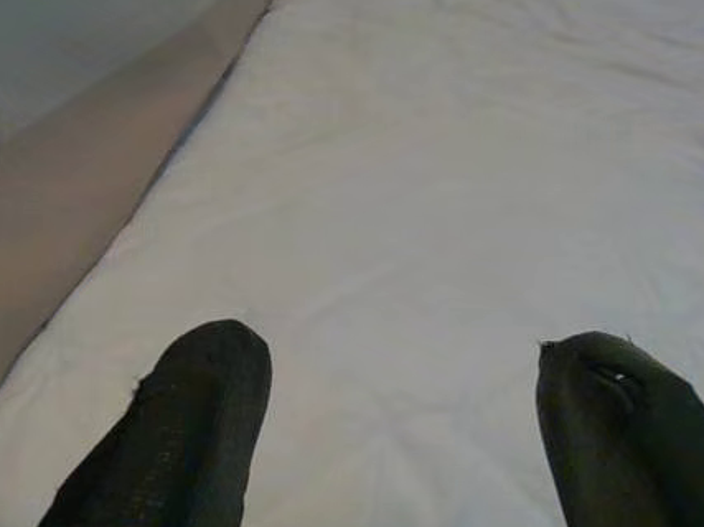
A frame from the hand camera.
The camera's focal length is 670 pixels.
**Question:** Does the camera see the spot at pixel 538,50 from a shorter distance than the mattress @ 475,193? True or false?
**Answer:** false

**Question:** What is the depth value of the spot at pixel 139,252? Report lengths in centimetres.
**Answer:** 46.8 centimetres

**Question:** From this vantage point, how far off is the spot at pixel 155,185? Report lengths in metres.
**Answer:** 0.547 metres

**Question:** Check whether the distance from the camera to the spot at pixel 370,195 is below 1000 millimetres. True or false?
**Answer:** true

